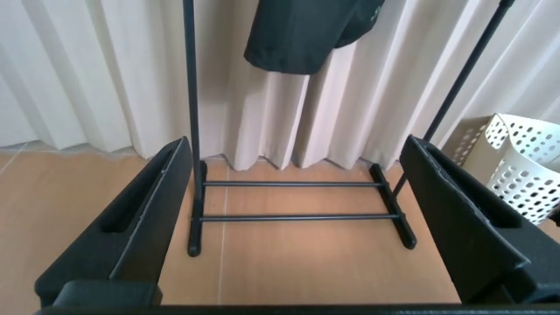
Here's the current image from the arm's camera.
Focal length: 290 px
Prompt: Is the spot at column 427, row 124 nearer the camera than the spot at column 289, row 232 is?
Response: Nope.

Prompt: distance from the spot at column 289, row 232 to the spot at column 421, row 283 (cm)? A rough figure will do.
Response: 46 cm.

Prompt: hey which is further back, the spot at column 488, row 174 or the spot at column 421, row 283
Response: The spot at column 488, row 174.

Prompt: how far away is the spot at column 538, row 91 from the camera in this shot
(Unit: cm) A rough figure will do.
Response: 109 cm.

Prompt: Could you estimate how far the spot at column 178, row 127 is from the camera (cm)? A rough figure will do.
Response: 110 cm.

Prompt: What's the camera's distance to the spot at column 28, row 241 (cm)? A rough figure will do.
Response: 89 cm.

